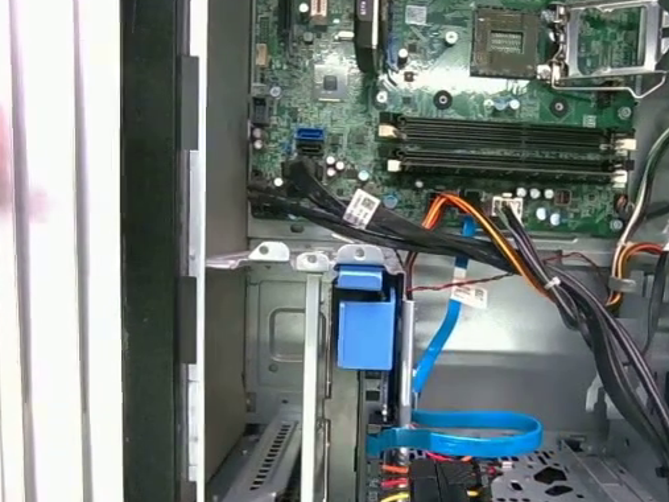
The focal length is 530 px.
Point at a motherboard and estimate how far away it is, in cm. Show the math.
Location: (396, 68)
Edges: (252, 82), (634, 98)
Size in the image = √((634 − 252)² + (98 − 82)²) = 382 px
Physical size ≈ 24.5 cm
Depth = focal length × physical size / size in the image = 530 × 24.5 / 382 = 34.0 cm
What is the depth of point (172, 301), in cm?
18.2
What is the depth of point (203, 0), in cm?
18.0
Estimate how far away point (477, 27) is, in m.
0.330
